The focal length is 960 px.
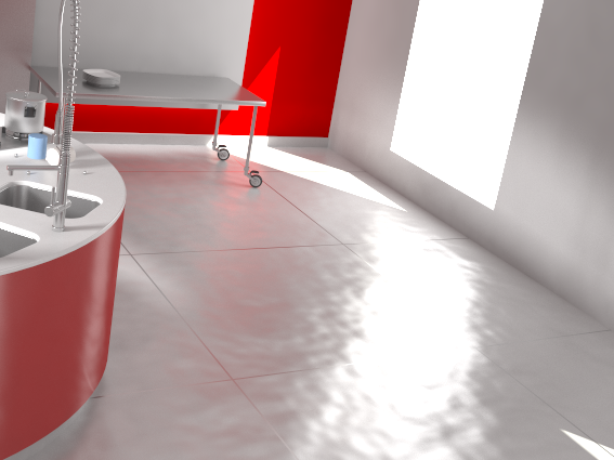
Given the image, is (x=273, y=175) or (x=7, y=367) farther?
(x=273, y=175)

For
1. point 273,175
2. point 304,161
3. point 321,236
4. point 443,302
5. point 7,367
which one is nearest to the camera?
point 7,367

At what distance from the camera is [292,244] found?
6456 mm

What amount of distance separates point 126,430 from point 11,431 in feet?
1.93

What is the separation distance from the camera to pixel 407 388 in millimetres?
4847

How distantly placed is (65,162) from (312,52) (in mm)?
5067

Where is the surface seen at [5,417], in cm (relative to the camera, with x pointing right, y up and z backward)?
(-109, -68, -361)

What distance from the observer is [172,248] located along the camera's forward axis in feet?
19.9

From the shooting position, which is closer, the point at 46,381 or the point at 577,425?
the point at 46,381

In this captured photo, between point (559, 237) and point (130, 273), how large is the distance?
279cm

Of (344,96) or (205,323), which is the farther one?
(344,96)

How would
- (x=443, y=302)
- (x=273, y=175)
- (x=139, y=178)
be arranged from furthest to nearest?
(x=273, y=175), (x=139, y=178), (x=443, y=302)

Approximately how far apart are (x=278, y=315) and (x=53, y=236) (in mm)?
1937

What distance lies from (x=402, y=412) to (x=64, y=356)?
165cm

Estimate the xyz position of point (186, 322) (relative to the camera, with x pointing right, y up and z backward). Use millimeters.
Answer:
(-631, -485, -5154)

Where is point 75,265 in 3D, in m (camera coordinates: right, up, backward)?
(-0.87, -0.13, -3.69)

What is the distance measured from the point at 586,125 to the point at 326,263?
6.24ft

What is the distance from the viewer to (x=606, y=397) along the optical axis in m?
5.08

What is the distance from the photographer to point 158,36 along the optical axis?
24.4ft

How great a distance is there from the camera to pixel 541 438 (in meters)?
4.58

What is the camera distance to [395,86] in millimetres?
7907

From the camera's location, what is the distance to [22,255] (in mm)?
3484

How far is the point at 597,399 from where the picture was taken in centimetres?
504
